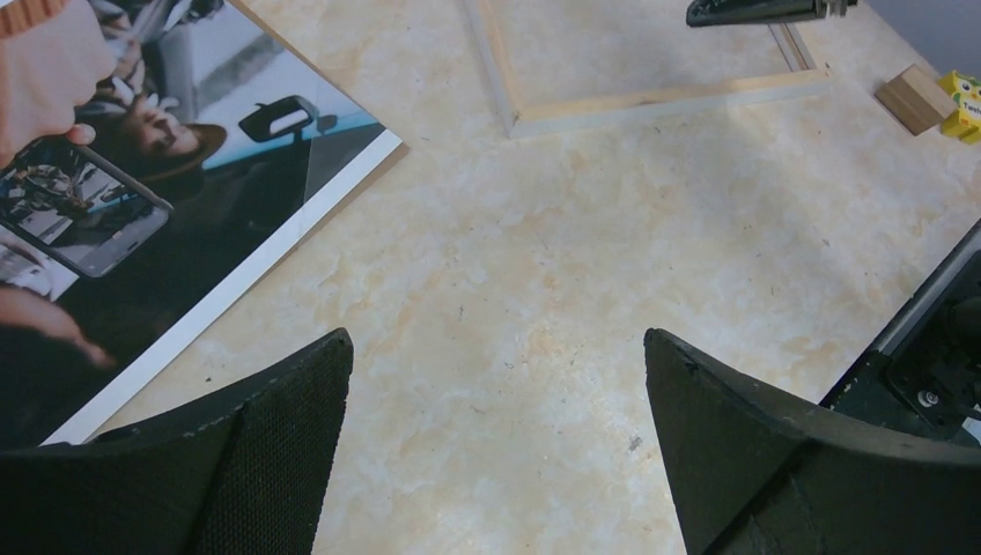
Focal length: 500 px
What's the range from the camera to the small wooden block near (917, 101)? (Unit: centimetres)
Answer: 48.9
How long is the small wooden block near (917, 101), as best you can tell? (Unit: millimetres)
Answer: 60
